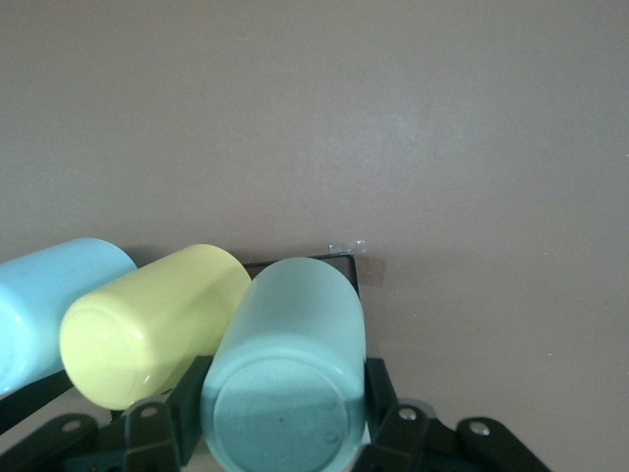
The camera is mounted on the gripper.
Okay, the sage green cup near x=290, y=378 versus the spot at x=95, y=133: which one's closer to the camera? The sage green cup near x=290, y=378 is closest.
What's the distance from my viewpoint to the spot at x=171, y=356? 17.7 centimeters.
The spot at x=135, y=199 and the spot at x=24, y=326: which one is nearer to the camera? The spot at x=24, y=326 is the nearer one.
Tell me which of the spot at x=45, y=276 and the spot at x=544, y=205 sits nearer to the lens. I'd say the spot at x=45, y=276.
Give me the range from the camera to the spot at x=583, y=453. The spot at x=583, y=453 sits about 32.9 centimeters away.
